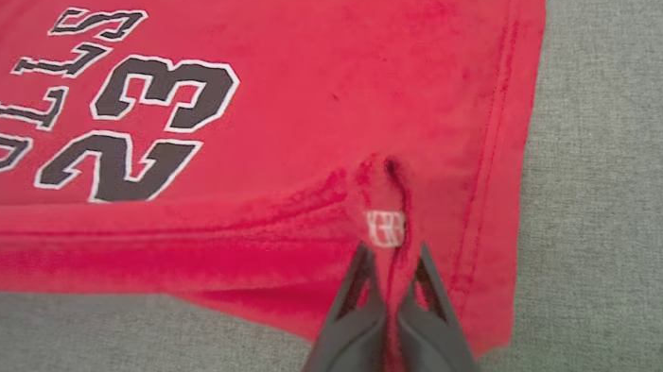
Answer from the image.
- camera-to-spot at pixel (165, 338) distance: 20.7 cm
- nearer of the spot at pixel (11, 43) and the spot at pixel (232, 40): the spot at pixel (232, 40)
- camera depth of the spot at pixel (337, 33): 24.2 cm
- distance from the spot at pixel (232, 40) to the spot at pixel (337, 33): 6.0 cm
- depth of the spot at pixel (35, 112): 27.0 cm
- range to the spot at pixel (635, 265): 16.1 cm
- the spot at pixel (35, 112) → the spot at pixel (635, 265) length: 30.3 cm
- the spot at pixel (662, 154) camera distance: 17.2 cm
